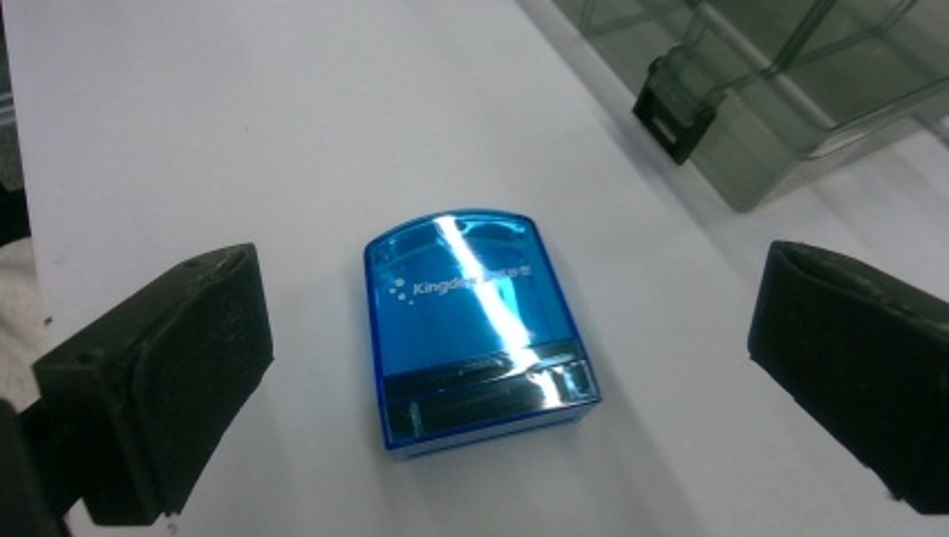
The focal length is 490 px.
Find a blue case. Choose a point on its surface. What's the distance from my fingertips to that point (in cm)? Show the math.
Where the fingertips would meet: at (512, 296), depth ≈ 11.2 cm
Blue case: at (482, 363), depth ≈ 11.4 cm
Ahead = object depth − fingertip depth = 11.4 − 11.2 = 0.2 cm
Right of the fingertips ≈ -0.7 cm
Down from the fingertips ≈ 1.6 cm
Total distance = √(ahead² + right² + down²) = √(0.2² + (-0.7)² + 1.6²) = 1.8 cm
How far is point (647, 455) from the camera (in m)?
0.124
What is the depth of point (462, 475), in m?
0.120
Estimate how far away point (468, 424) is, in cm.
10.9
